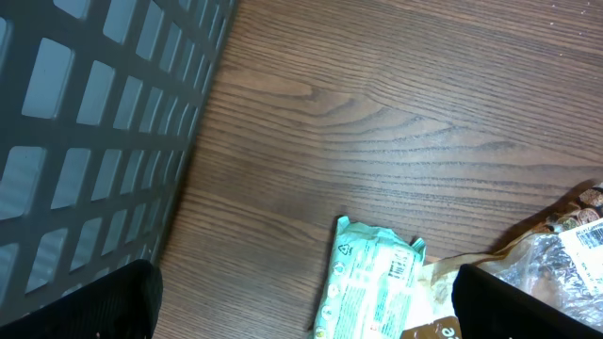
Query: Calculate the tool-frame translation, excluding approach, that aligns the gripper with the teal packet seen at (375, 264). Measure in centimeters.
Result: 6.2 to the right, then 11.2 down
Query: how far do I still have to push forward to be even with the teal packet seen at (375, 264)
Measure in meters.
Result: 0.126
